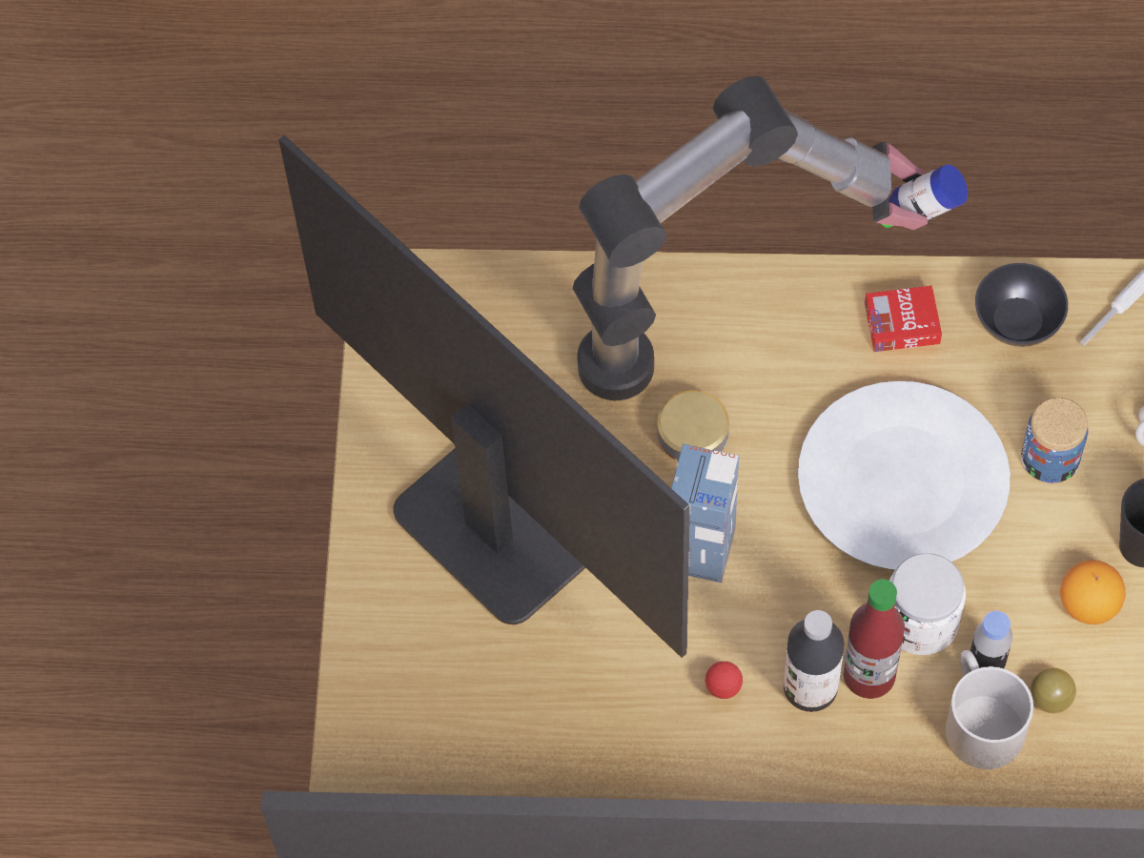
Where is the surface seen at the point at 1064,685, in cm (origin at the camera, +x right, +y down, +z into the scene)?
(55.1, 28.8, 330.3)

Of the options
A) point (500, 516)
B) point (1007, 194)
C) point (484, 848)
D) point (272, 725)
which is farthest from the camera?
point (1007, 194)

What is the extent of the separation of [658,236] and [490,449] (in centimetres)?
30.0

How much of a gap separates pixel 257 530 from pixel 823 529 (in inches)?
42.71

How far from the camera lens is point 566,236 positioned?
443.3 centimetres

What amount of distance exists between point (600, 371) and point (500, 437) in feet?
1.12

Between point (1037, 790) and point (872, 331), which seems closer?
point (1037, 790)

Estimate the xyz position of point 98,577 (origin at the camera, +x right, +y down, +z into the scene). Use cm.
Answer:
(-67.3, 21.1, 419.7)

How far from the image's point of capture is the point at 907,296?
3564 millimetres

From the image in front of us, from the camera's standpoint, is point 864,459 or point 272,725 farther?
point 272,725

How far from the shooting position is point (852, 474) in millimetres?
3481

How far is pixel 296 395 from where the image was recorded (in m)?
4.32

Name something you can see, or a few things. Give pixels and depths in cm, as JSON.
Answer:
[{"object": "monitor", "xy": [504, 429], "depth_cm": 319.1}]

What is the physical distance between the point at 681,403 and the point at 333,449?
3.016 ft

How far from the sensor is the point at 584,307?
11.181ft

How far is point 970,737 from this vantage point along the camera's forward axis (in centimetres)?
324.9

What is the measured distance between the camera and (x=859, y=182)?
11.353ft

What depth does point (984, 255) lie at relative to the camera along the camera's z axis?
14.433 feet
